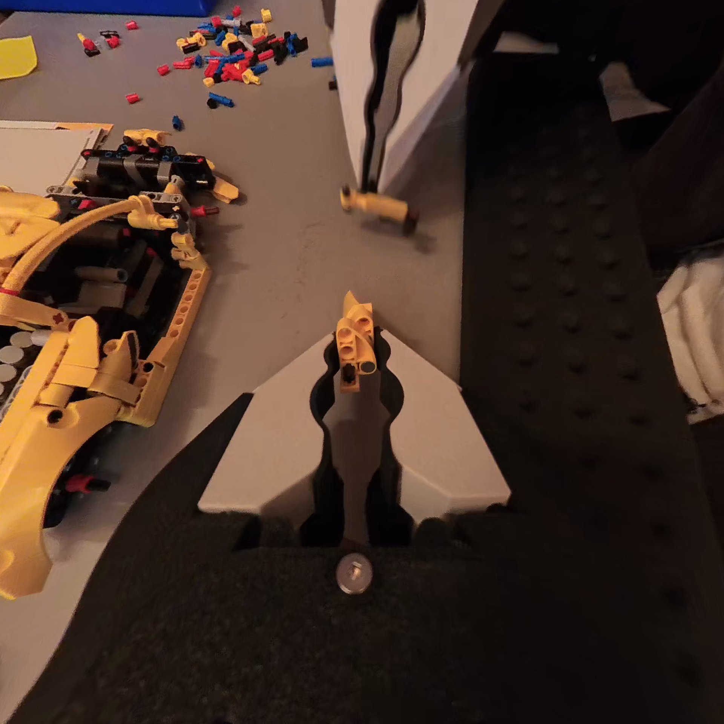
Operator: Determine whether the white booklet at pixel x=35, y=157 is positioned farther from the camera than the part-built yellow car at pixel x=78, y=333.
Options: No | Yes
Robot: Yes
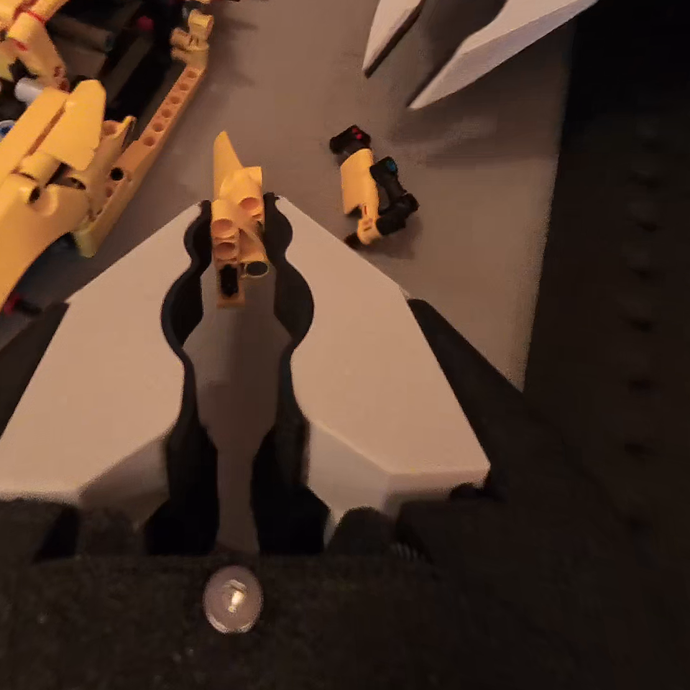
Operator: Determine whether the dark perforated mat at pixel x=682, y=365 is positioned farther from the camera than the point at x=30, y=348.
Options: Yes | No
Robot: Yes
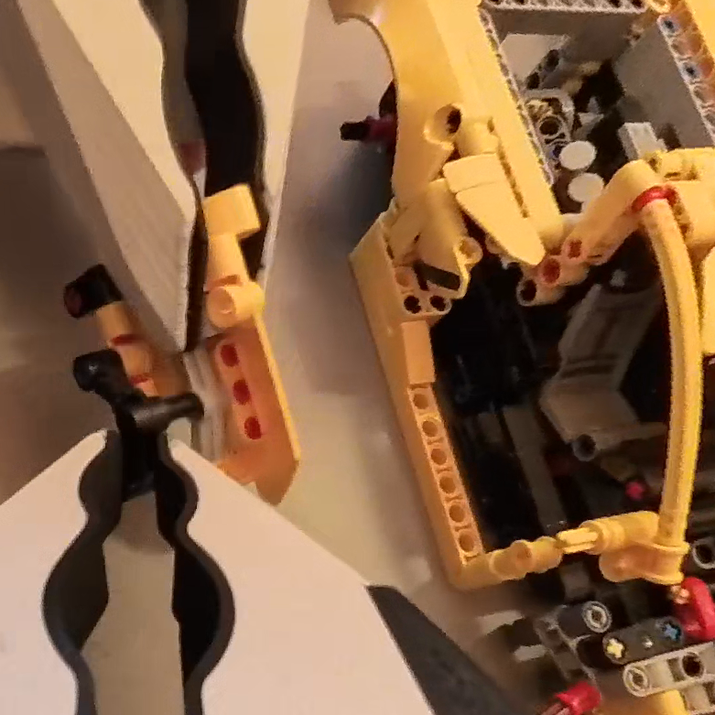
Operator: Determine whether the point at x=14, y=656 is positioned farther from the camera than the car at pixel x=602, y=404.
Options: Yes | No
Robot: No
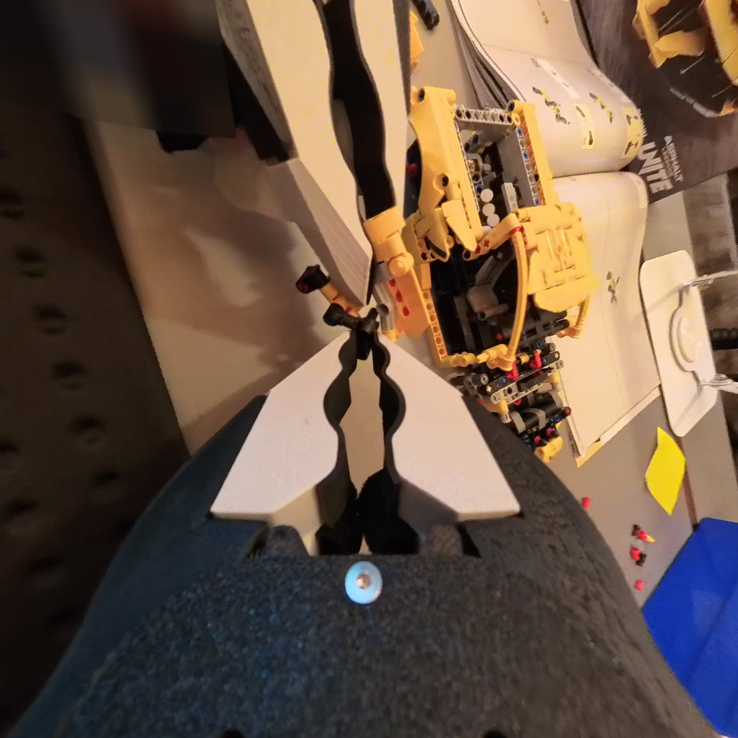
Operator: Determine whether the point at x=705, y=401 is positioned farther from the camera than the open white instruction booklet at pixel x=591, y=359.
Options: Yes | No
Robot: Yes
